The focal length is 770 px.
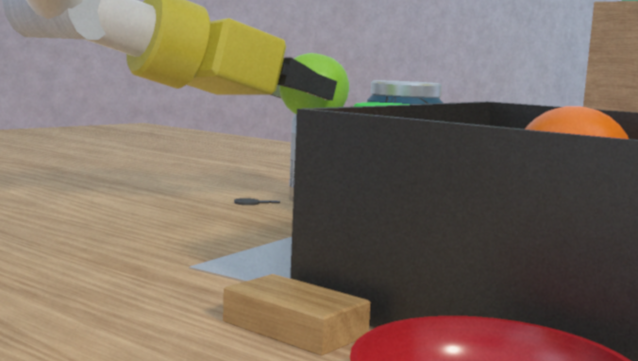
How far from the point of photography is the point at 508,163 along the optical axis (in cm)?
38.3

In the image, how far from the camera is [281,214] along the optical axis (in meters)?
0.757

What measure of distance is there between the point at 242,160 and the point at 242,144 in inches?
8.23

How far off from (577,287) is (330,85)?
1.217ft

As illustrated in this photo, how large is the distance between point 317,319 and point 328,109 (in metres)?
0.141

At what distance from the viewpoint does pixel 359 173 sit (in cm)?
43.8

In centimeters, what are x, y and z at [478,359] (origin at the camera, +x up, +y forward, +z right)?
(-8.4, 36.4, 7.5)

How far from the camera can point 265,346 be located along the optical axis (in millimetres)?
409

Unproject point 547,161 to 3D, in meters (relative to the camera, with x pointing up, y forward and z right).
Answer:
(0.009, 0.371, 0.109)

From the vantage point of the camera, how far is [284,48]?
2.132 feet

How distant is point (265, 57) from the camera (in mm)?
639

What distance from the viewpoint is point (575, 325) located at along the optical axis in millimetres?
370

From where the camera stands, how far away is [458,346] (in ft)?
1.202

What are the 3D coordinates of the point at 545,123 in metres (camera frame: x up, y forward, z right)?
(0.038, 0.519, 0.151)

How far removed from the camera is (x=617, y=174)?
1.154 ft
